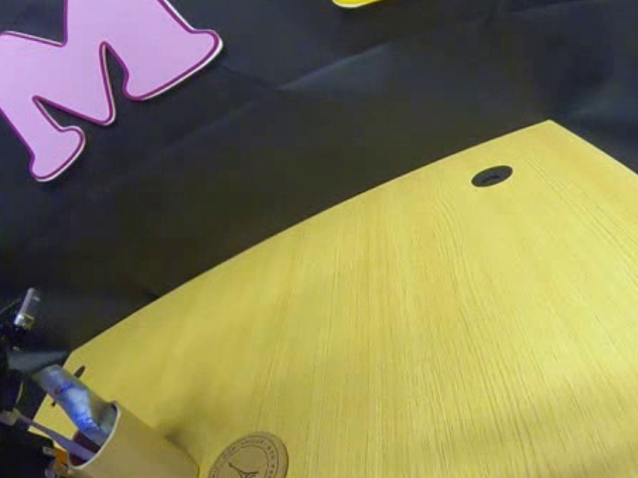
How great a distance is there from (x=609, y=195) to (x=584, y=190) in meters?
0.032

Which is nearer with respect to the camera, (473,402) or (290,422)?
(473,402)

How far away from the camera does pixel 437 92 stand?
1.947 feet

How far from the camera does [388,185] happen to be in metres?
0.675

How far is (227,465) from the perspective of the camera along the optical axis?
34.5 centimetres

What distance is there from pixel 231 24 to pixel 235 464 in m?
0.574

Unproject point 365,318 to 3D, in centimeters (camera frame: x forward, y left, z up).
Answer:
(42.0, -4.3, -8.5)

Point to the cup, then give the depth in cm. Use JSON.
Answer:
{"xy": [142, 465], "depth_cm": 31.3}

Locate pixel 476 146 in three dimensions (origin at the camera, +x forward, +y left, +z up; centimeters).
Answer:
(64.0, -22.5, 16.4)

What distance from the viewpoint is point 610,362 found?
230 millimetres

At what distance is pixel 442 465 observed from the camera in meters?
0.236

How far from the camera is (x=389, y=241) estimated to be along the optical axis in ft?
1.715

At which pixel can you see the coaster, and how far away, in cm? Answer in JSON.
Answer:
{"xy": [245, 475], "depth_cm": 32.1}

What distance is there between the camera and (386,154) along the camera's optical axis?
2.167 ft

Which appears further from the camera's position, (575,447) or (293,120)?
(293,120)

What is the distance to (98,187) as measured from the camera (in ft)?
2.205

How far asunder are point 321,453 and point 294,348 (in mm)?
154

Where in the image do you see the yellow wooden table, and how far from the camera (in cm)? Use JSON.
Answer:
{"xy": [566, 374], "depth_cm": 24.2}

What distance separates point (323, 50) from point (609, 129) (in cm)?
41.2

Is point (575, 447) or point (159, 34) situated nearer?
point (575, 447)
